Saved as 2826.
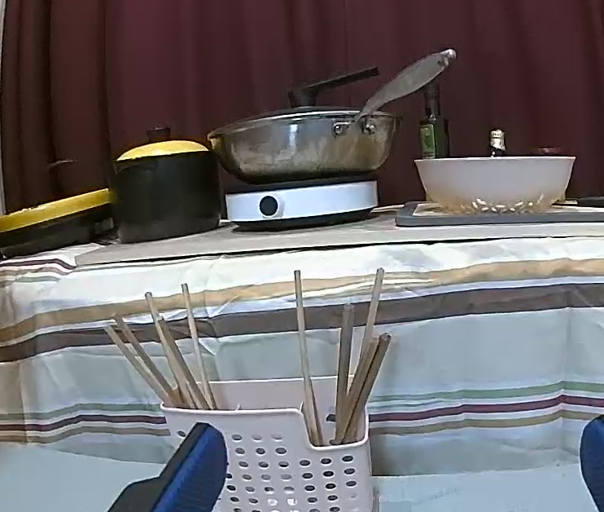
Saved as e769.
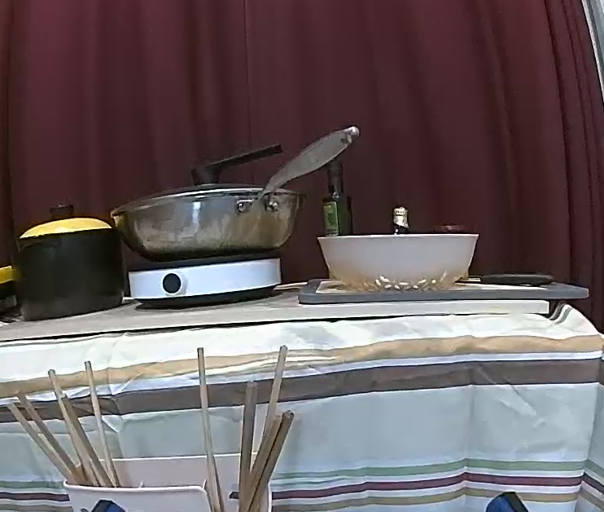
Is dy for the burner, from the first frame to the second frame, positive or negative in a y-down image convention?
Positive

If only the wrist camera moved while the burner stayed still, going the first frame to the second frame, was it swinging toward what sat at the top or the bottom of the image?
The top

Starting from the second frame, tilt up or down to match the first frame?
Down

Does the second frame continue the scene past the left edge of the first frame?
No

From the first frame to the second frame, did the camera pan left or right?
Right

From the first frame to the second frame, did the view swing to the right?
Yes

